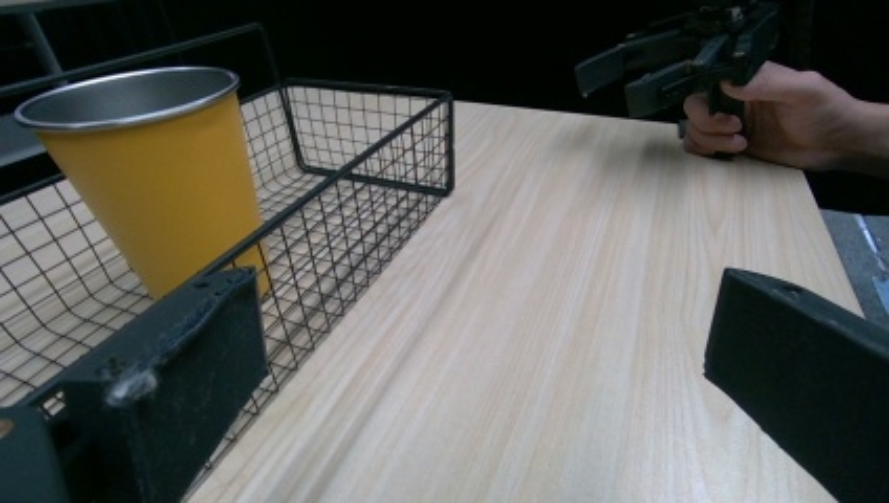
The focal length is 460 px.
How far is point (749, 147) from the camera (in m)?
0.381
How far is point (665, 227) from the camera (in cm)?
30.5
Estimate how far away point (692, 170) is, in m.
0.371
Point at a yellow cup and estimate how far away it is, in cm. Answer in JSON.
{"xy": [139, 130], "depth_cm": 16.8}
